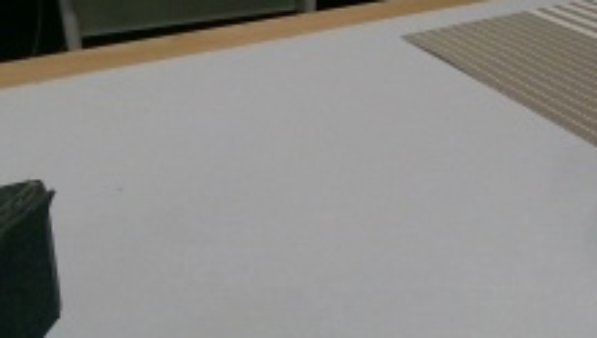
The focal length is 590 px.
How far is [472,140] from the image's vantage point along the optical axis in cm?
36.5

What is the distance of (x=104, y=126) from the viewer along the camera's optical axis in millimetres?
367

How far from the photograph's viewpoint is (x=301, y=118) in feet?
1.258

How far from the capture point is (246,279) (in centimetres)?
25.8

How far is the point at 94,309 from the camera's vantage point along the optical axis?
24.0 centimetres

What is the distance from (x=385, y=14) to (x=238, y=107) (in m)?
0.250

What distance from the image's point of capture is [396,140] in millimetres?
363

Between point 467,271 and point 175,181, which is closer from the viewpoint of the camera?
point 467,271

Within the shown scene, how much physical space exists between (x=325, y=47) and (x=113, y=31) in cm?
135.8

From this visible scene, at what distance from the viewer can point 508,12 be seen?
56.4 centimetres

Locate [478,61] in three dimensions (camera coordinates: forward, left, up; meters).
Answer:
(0.467, -0.141, 0.084)

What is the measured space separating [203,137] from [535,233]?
19.4 cm

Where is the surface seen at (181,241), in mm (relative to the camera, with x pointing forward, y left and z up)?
(278, 56, -34)

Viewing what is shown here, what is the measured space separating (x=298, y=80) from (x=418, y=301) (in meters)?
0.222

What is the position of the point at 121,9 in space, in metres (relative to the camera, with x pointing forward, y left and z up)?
(1.668, 0.503, 0.451)

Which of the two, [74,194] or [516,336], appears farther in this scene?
[74,194]

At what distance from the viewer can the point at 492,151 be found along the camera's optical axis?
0.356 m

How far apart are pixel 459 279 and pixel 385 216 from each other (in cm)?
5.2

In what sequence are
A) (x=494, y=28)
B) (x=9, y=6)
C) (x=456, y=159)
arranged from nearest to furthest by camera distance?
(x=456, y=159) < (x=494, y=28) < (x=9, y=6)

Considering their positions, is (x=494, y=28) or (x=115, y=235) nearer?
(x=115, y=235)

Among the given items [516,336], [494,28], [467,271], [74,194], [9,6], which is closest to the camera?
[516,336]

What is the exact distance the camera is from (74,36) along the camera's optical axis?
161.0 cm

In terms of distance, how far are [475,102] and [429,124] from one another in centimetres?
5.1
